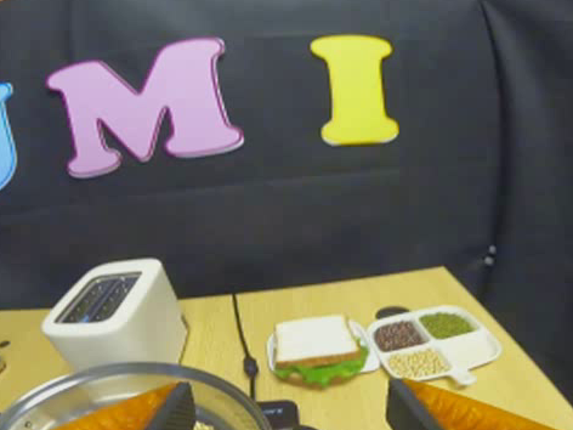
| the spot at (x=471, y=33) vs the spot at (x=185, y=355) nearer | the spot at (x=185, y=355) |
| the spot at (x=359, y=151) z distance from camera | 69cm |
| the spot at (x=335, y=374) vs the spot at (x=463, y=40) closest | the spot at (x=335, y=374) |
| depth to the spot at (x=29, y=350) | 52cm |
